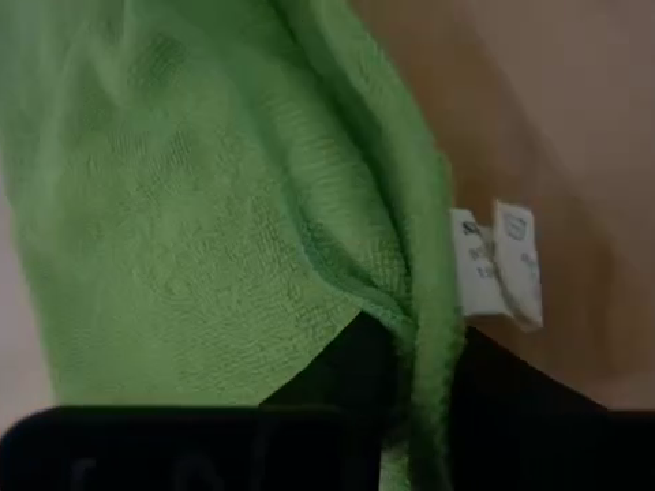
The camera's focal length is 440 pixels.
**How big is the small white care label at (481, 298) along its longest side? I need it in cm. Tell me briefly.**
I'd put the small white care label at (481, 298) at 2.5 cm.

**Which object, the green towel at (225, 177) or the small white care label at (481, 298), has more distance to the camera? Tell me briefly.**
the green towel

